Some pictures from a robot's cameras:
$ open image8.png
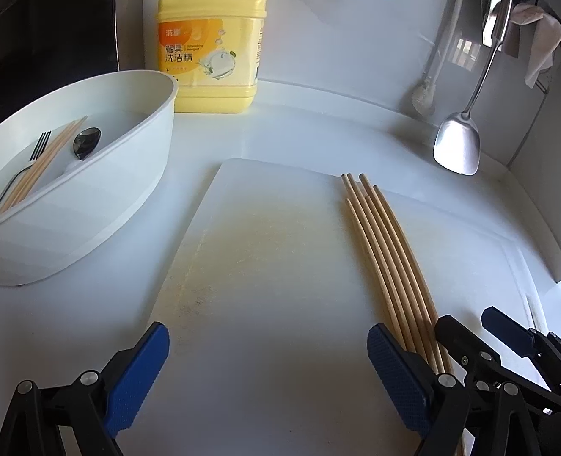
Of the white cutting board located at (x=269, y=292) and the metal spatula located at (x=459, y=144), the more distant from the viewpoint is the metal spatula.
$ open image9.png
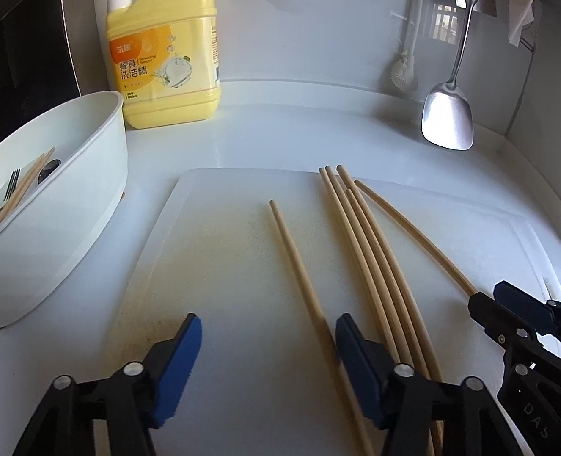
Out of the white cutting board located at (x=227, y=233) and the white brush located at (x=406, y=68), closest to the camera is the white cutting board.
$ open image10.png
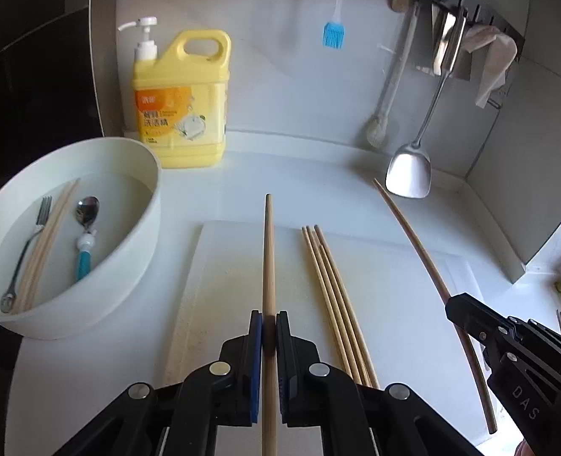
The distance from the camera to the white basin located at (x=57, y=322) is 14.1 cm.
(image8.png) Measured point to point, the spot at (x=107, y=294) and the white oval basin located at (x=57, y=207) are 6.7 cm apart.
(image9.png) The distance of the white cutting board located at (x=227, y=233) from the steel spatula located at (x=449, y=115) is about 33.7 cm.
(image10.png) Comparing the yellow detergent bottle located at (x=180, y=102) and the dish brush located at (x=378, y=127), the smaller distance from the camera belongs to the yellow detergent bottle.
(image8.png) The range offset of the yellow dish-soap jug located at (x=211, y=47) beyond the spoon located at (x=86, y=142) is 5.9 cm.
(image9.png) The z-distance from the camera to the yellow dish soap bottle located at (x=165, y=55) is 23.4 cm.
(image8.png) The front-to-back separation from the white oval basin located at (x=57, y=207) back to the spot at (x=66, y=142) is 11.5 cm.
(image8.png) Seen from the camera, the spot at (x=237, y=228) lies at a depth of 18.1 cm.
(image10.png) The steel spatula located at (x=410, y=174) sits 40.7 cm from the camera.
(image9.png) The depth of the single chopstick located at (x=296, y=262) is 15.0 cm.
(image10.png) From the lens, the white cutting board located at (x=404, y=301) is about 26.0 cm away.
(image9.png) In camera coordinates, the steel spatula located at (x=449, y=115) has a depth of 28.2 cm.
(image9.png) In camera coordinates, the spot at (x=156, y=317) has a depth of 12.2 cm.
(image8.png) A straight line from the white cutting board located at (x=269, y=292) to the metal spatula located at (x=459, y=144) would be 37.1 cm long.
